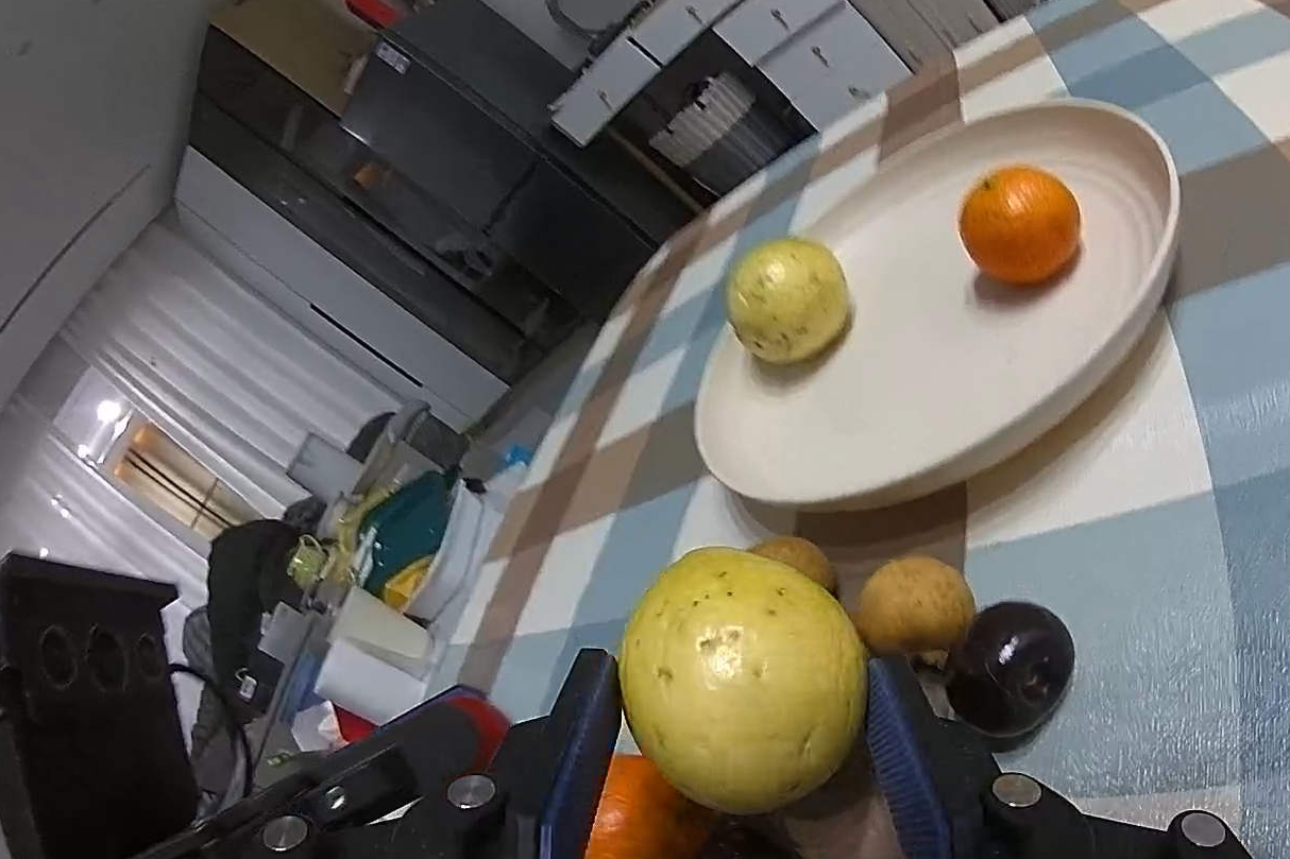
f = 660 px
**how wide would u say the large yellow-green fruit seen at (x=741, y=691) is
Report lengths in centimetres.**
approx. 4.8 cm

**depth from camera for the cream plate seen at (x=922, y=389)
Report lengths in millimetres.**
approx. 205 mm

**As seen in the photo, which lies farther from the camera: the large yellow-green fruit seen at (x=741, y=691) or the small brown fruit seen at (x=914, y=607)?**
the small brown fruit

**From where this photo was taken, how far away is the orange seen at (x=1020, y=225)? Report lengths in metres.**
approx. 0.170 m

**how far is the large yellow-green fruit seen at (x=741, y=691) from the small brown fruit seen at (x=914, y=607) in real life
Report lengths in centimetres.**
approx. 4.7 cm

